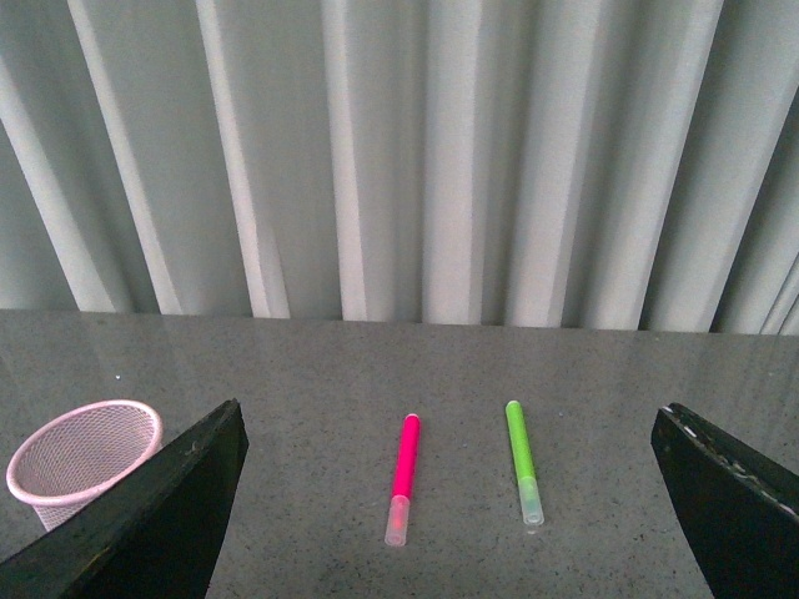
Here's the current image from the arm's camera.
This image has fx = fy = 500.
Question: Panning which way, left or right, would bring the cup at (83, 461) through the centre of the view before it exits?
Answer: Left

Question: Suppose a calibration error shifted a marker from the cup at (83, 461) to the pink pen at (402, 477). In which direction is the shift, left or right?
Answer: Right

